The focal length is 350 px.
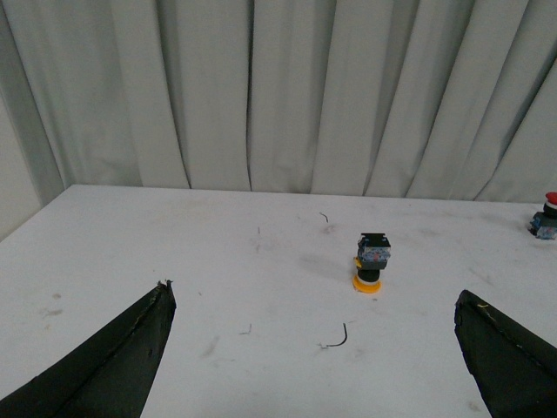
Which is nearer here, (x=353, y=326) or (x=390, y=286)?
(x=353, y=326)

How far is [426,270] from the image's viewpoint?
1.701 ft

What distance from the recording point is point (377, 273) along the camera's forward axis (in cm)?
46.0

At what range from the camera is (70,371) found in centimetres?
6.5

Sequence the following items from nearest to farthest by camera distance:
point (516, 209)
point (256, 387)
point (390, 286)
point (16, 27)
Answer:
1. point (256, 387)
2. point (390, 286)
3. point (16, 27)
4. point (516, 209)

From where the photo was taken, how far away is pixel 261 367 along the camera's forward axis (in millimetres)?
368

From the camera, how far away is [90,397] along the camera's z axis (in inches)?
2.52

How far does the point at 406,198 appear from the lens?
2.319 ft

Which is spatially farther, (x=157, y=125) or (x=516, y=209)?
(x=516, y=209)

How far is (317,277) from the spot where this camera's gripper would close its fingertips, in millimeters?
403

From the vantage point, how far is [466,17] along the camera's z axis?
52.1 cm

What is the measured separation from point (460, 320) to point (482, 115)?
59.2 centimetres

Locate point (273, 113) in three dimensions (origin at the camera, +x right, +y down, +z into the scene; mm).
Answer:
(-9, -173, 600)

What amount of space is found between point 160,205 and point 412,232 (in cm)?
45.7

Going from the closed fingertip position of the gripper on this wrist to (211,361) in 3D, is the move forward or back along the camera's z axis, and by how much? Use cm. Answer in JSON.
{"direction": "forward", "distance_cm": 26.9}

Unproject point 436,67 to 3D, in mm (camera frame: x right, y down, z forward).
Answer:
(254, -236, 556)

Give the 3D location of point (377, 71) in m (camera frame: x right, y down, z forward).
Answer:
(0.157, -0.227, 0.551)

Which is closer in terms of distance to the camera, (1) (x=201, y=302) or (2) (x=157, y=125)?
(1) (x=201, y=302)

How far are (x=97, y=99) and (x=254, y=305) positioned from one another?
45.6cm

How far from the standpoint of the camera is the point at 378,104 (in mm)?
591

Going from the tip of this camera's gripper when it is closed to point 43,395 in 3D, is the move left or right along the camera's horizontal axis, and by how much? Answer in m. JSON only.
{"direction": "left", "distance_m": 0.050}

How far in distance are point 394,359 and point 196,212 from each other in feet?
1.34

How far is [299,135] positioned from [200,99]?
182 mm

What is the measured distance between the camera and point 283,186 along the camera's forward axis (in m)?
0.70

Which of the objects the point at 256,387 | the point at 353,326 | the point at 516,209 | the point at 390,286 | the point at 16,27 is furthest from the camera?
the point at 516,209

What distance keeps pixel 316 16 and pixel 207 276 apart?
41.7 cm

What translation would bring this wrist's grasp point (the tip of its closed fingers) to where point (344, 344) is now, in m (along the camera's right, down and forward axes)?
(0.066, 0.129, 0.296)
